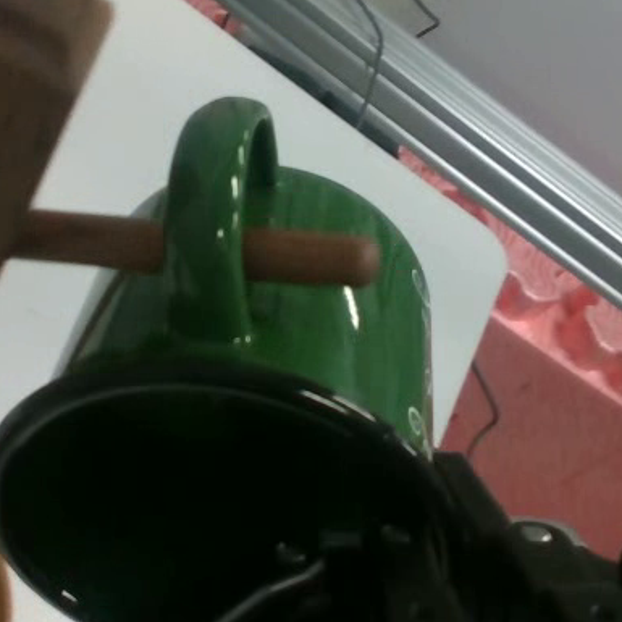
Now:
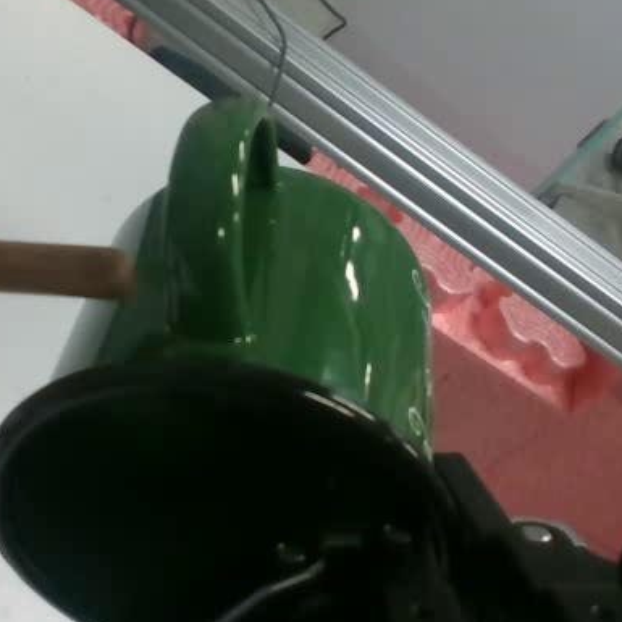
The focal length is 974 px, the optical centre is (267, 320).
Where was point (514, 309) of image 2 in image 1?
[601, 318]
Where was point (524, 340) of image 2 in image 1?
[610, 350]
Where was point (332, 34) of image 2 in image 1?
[424, 34]
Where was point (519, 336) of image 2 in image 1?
[605, 346]
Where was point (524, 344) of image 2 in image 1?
[610, 355]
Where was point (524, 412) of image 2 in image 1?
[606, 424]
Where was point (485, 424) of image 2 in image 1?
[564, 434]
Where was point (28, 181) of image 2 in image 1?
[139, 176]
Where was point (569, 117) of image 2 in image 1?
out of view
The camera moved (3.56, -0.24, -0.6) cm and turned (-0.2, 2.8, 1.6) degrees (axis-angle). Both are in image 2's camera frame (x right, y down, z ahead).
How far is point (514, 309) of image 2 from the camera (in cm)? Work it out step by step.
Match in image 1: (601, 318)
Lens distortion: small
Corrected for the turn = (601, 318) rotated by (0.2, -2.8, -1.6) degrees = (548, 306)
Disparity in x = 548 - 514 = 34 px
Pixels from centre = 548 - 267 = 281 px
Depth = (focal length × move right - pixels from centre × move ahead) / disparity = (974 × 3.56 - 281 × (-0.6)) / 34 = (3467.44 - (-168.6)) / 34 = 3636.04 / 34 = 106.9 cm
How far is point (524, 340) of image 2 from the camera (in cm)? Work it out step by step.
Match in image 1: (610, 350)
Lens distortion: small
Corrected for the turn = (610, 350) rotated by (0.2, -2.8, -1.6) degrees = (558, 337)
Disparity in x = 558 - 524 = 34 px
Pixels from centre = 558 - 267 = 291 px
Depth = (focal length × move right - pixels from centre × move ahead) / disparity = (974 × 3.56 - 291 × (-0.6)) / 34 = (3467.44 - (-174.6)) / 34 = 3642.04 / 34 = 107.1 cm
